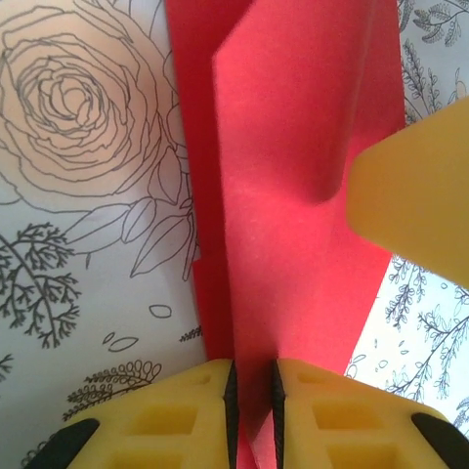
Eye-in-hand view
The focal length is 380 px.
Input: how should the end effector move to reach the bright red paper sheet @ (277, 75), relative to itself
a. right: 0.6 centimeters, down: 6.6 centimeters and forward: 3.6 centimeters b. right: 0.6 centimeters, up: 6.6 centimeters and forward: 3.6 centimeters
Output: b
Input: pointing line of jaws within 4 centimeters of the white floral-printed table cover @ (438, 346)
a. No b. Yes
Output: a
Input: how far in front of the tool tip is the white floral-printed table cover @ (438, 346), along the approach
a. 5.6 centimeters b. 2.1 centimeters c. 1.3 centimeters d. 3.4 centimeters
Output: a
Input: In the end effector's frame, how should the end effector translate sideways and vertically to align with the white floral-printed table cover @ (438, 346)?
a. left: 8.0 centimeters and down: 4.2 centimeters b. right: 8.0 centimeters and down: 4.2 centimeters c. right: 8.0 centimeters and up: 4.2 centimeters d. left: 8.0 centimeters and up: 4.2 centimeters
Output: b
